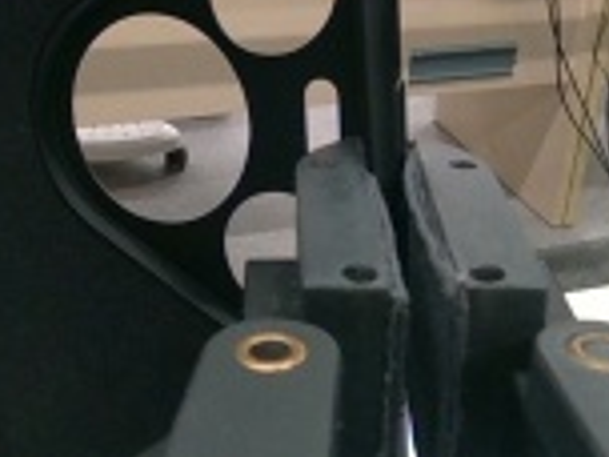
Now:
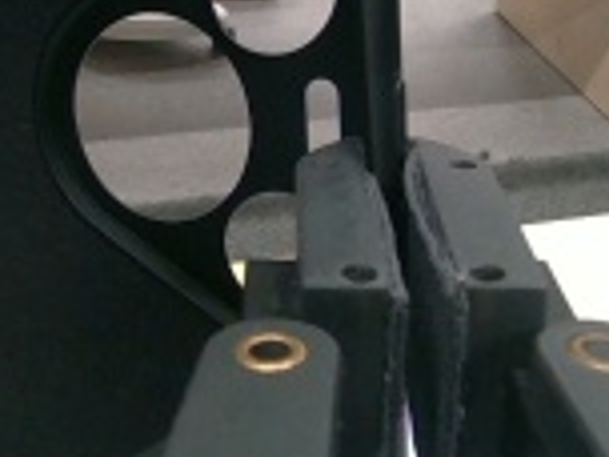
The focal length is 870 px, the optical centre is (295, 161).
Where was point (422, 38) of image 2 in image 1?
hidden
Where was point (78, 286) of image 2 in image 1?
moved
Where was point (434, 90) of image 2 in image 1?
hidden
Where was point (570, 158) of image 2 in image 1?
hidden
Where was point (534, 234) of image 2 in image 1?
hidden
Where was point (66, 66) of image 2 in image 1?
on the gripper
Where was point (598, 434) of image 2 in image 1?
on the gripper
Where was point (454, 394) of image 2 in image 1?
on the gripper
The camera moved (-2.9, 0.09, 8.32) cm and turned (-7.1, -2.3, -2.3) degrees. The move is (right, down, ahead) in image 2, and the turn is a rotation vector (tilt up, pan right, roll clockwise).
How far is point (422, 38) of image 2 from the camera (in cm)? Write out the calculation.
Match in image 1: hidden, so can't triangulate
Depth ~ 203.3 cm
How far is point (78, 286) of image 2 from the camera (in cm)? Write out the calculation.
Match in image 1: it moved, so can't triangulate
Depth ~ 16.4 cm
